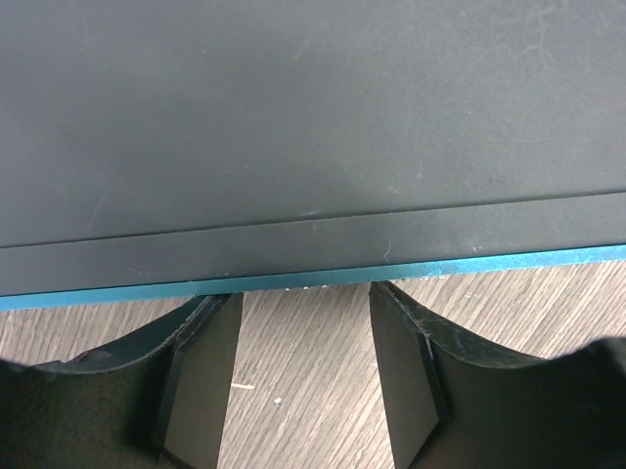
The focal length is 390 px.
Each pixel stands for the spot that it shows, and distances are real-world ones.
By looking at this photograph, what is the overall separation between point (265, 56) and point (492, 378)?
0.295 ft

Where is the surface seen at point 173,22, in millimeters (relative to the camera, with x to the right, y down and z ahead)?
(-37, -56, 100)

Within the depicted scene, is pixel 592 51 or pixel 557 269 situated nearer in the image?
pixel 592 51

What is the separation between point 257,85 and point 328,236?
0.148 feet

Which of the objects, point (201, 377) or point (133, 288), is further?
point (133, 288)

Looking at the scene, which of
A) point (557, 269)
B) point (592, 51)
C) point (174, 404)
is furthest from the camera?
point (557, 269)

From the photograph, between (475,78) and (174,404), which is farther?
(475,78)

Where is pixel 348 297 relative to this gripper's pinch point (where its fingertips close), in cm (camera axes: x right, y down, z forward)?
(1.8, 0.7, 1.3)

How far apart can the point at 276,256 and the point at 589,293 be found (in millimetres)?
137

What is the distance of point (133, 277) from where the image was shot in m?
0.115

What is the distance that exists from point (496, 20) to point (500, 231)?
0.055 m

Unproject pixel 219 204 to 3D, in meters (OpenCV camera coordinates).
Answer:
(-0.027, -0.009, 0.109)

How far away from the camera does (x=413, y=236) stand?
0.109m

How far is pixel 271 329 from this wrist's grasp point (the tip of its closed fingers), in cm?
3.2

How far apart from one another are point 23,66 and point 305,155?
8.2cm

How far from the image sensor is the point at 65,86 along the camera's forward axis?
0.344ft

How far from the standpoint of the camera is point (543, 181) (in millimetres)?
105

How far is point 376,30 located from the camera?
9.7cm

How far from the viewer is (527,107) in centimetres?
10.0

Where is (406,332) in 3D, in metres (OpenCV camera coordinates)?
(0.023, 0.024, 0.096)

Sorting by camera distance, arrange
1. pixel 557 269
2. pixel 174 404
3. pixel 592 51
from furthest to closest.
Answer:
pixel 557 269
pixel 592 51
pixel 174 404

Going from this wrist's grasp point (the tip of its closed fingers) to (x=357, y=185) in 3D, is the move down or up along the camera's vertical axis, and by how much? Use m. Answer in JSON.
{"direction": "up", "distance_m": 0.032}

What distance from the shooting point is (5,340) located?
0.557 feet

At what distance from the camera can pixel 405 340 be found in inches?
3.82

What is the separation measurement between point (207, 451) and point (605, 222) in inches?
5.02

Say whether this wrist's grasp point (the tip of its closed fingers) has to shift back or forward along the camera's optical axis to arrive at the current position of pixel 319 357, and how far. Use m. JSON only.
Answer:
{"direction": "forward", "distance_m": 0.020}

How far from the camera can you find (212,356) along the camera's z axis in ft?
0.346
